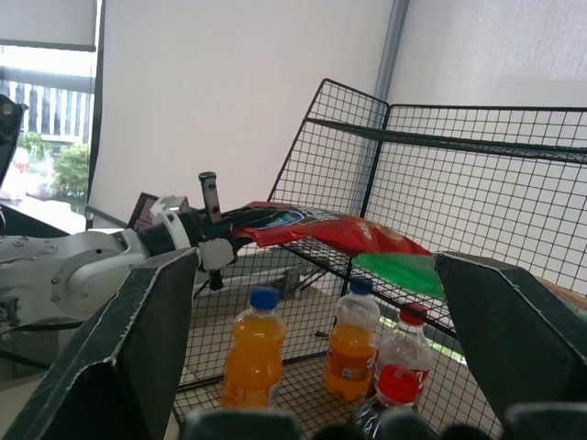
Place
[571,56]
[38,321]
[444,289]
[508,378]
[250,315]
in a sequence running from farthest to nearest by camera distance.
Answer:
[571,56] > [250,315] > [38,321] > [444,289] > [508,378]

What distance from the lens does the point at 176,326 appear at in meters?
0.082

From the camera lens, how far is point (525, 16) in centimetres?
68.6

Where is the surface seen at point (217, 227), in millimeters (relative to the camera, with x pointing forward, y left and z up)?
(307, 61, -7)

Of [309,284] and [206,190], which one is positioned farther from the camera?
[309,284]

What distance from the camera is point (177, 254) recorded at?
0.094m

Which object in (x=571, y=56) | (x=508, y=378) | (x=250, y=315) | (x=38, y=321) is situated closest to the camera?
(x=508, y=378)

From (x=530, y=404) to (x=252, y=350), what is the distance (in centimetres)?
32.4

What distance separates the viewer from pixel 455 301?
0.093 m

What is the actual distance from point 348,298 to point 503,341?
1.347 feet

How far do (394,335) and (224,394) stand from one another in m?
0.191

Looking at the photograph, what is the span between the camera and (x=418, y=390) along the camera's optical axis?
0.332m

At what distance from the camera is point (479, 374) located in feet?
0.264

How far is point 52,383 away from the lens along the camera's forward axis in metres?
0.056

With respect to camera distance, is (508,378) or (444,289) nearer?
(508,378)

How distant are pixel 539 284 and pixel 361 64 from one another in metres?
0.868

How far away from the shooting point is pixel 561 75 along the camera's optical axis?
0.641 meters

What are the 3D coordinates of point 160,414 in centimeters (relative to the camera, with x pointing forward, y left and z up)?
(7.0, 2.5, -3.8)

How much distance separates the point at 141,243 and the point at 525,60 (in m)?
0.762

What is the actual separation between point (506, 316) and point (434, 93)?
2.772 ft

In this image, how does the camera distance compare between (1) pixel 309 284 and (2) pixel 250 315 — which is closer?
(2) pixel 250 315

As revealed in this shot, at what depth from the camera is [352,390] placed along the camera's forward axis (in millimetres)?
441

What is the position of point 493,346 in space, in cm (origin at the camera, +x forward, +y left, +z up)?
(7.6, -4.3, -2.6)
